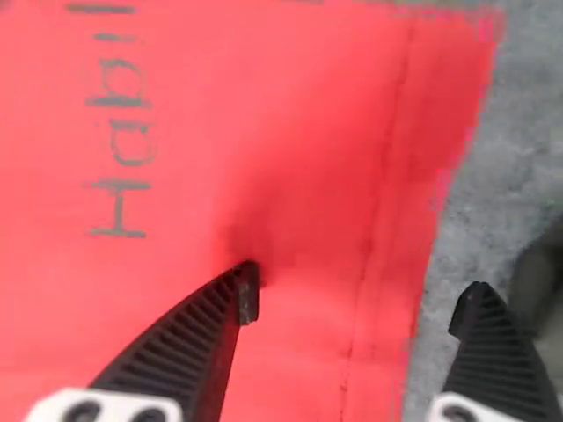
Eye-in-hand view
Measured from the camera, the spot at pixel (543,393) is 3.1 in away.
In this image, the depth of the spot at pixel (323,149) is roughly 4.8 in.
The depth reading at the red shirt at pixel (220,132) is 4.8 in.
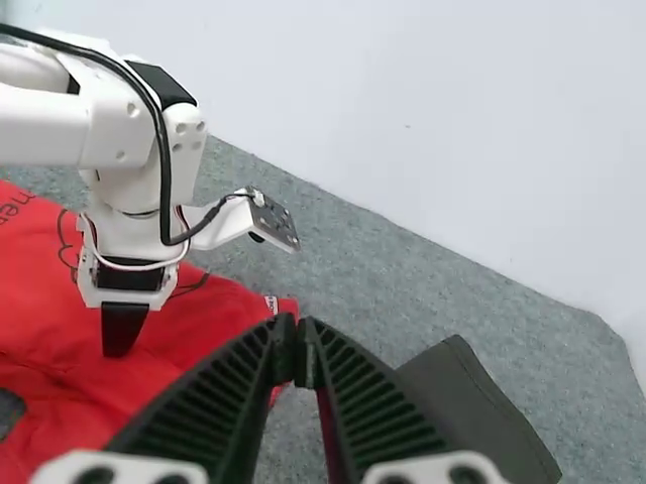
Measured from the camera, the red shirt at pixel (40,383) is 11.3 in away.
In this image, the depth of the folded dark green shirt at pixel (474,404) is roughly 15.9 in.
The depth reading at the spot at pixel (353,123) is 22.3 in.
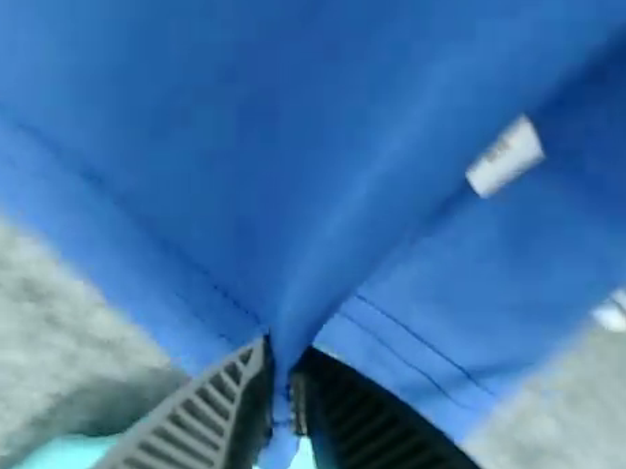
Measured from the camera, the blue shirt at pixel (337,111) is 5.3 in away.
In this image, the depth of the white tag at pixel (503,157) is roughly 5.4 in.
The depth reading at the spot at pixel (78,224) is 6.2 in.
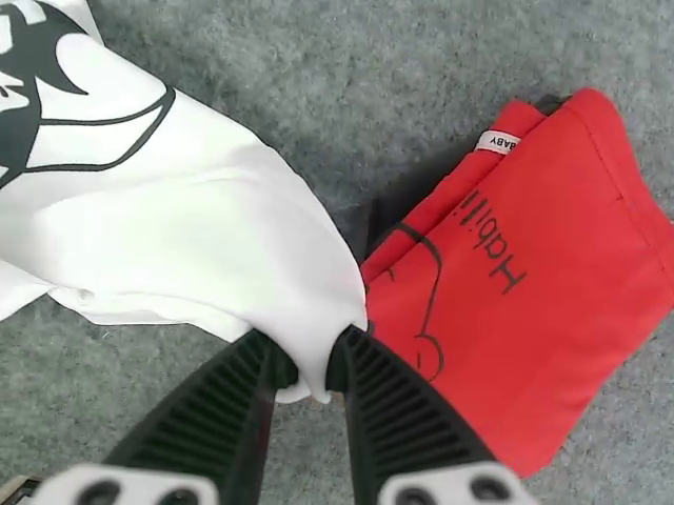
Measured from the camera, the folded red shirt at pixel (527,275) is 10.2 in away.
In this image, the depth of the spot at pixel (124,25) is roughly 9.1 in.
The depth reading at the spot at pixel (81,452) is 9.7 in.
